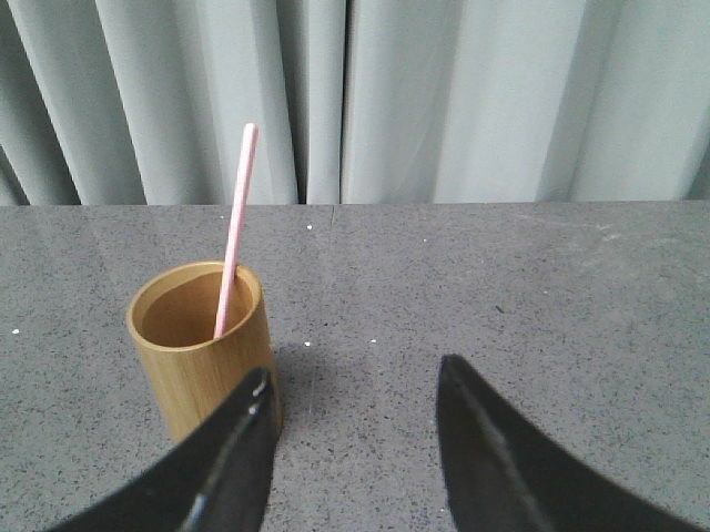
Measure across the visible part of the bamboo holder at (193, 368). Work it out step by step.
Real size ~ 7.3 cm
Edges: (142, 361), (268, 334)
Apparent size = sqrt((268 - 142)**2 + (361 - 334)**2) = 129 px
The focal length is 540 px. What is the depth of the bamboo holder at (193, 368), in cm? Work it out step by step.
Distance = focal length * real size / apparent size = 540 * 7.3 / 129 = 30.6 cm
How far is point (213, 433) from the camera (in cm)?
8.5
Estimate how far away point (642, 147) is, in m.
0.65
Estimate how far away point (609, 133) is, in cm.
65.3
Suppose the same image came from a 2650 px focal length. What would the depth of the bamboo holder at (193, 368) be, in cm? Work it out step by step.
Distance = focal length * real size / apparent size = 2650 * 7.3 / 129 = 150.0 cm
